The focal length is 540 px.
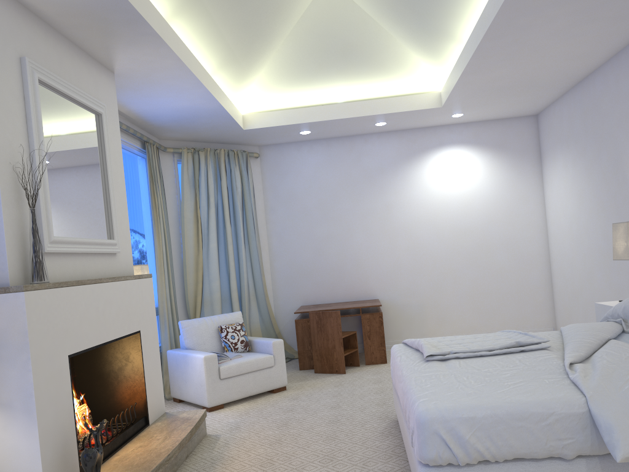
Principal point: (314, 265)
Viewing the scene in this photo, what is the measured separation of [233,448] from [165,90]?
264cm

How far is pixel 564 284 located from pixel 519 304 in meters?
0.57

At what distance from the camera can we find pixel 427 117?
574 cm

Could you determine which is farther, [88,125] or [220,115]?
[220,115]

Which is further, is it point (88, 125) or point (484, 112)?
point (484, 112)

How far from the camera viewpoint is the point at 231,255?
5.89 metres

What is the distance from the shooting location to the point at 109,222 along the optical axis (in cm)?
336

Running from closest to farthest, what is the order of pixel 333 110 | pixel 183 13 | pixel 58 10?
pixel 58 10
pixel 183 13
pixel 333 110

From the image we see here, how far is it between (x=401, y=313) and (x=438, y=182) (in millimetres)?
1554

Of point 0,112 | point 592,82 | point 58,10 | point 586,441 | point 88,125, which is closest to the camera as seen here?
point 586,441

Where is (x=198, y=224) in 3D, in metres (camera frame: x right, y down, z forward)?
(-1.22, -0.43, 5.70)

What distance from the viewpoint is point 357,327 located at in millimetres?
6306

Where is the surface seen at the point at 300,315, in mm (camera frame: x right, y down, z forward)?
(-159, 553, 5976)

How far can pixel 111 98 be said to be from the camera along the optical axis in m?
3.60

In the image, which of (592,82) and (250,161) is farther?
(250,161)

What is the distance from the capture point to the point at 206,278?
5756mm

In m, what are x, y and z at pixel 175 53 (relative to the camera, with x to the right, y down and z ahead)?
(-0.88, -1.33, 3.44)

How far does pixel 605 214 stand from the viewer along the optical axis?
469cm

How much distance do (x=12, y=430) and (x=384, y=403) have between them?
2.55 meters

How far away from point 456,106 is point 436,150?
0.85 meters

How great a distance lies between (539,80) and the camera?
4.78 meters

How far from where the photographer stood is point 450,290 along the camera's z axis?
622 cm

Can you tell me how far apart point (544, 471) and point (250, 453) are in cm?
176
